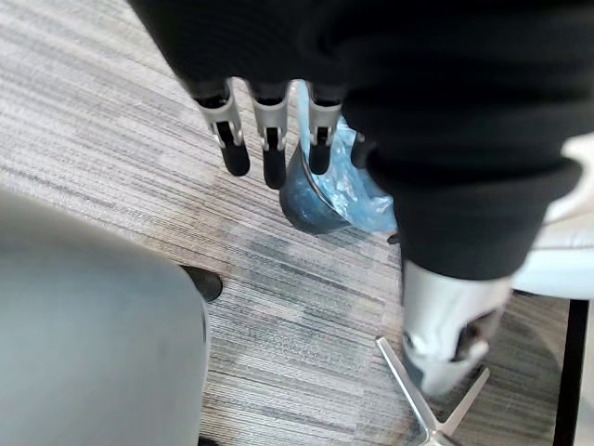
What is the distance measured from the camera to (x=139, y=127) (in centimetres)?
53.4

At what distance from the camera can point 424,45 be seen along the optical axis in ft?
0.137

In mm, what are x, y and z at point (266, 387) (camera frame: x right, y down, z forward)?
(-78, 308, 547)

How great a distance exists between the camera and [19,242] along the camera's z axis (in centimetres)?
8.6

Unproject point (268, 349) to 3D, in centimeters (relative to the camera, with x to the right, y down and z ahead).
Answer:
(-7.6, 23.8, 55.7)

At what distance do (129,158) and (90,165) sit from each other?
63 mm

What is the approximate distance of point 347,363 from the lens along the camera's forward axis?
0.607m

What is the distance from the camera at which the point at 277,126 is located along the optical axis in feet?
0.458

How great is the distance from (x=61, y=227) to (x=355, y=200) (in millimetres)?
302

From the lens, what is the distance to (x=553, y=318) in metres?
0.835

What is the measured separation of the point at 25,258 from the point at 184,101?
575mm

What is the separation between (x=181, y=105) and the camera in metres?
0.564

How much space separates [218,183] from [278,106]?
47.5cm

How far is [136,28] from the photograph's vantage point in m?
0.558

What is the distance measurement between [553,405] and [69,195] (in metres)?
1.280

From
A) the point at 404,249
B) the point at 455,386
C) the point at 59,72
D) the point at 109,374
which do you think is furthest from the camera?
the point at 455,386

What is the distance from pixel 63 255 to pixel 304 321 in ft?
1.744

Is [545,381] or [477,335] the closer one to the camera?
[477,335]

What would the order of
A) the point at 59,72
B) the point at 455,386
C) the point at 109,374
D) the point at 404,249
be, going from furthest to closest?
the point at 455,386
the point at 59,72
the point at 109,374
the point at 404,249

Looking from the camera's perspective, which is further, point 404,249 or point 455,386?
point 455,386

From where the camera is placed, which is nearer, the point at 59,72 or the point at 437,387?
the point at 437,387

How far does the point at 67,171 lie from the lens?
1.598 feet

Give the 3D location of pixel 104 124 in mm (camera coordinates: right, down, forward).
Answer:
(-373, -195, 516)
